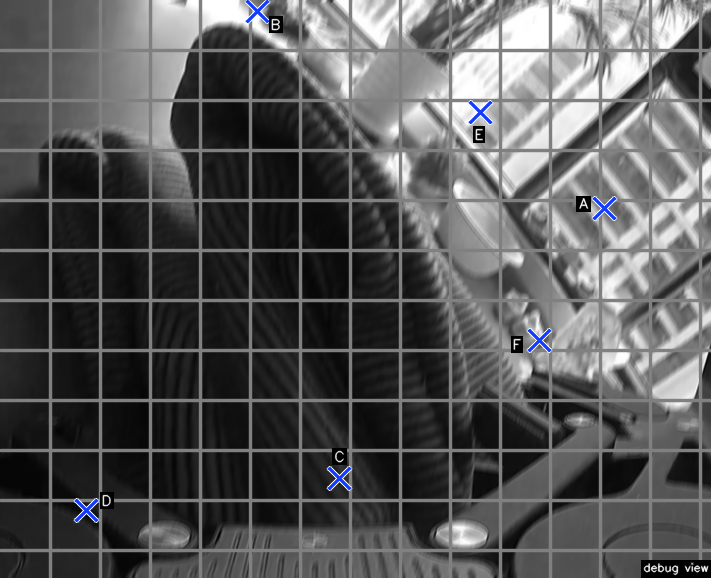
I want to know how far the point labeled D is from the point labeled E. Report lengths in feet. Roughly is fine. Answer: Straight line: 7 ft.
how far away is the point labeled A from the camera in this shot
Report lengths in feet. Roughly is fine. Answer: The camera is 6 ft from the point labeled A.
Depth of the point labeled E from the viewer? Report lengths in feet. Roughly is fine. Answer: 7 ft from the camera.
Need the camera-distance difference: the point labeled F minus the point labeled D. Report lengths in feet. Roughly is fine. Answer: 6 ft more distance.
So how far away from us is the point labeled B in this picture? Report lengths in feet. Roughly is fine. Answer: It's 7 ft away.
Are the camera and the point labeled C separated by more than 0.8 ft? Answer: no
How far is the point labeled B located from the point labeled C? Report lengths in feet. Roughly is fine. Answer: About 8 ft, straight-line.
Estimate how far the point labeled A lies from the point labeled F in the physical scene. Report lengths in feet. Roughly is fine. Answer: Estimated: 2 ft.
